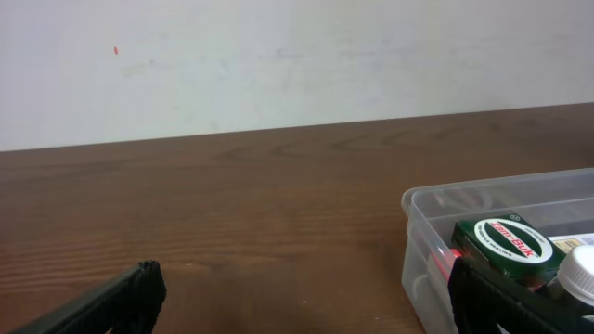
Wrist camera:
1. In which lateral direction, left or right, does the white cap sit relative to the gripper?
right
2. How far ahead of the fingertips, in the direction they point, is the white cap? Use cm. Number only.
5.1
